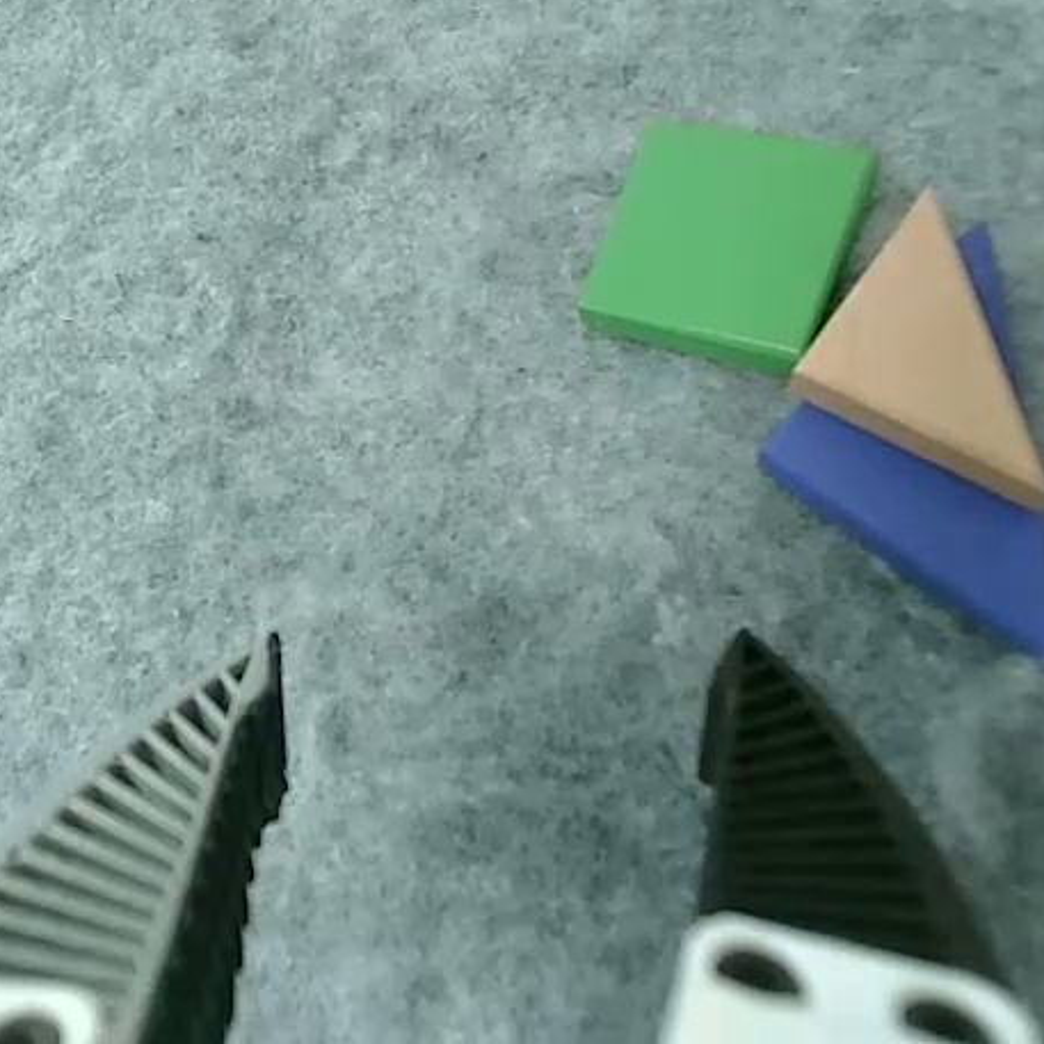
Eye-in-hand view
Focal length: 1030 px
Which vertical edge of the picture, left or right, is nearest to the green square?
(a) left (b) right
b

Discarding the one that sits lower in the picture, which of the purple triangle seen at x=978, y=551 or the green square is kept?
(a) the green square (b) the purple triangle
a

Split the photo with one vertical cut so the green square and the purple triangle seen at x=978, y=551 land in different parts: is the green square in the left or right part?
(a) left (b) right
a

